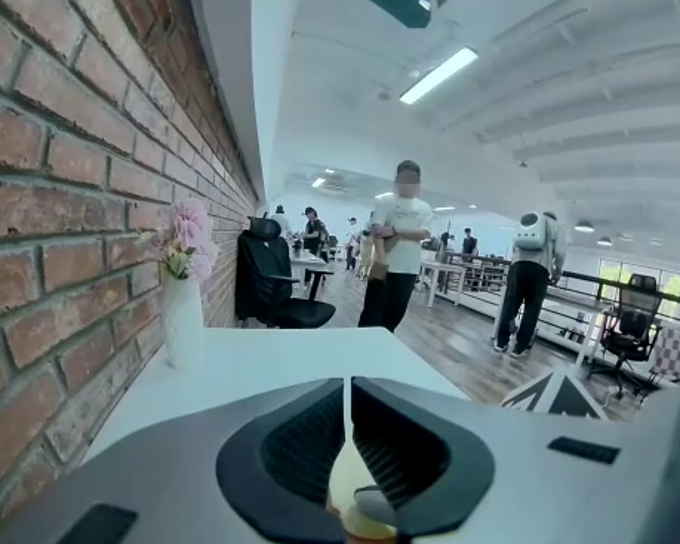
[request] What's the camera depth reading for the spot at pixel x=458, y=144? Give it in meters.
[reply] 3.38
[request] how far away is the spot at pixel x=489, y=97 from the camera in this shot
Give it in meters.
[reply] 2.30
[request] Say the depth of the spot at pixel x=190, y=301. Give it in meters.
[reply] 0.34
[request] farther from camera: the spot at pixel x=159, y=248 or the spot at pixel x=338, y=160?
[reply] spot at pixel x=338, y=160
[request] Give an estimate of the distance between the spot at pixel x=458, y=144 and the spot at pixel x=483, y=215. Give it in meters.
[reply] 1.58
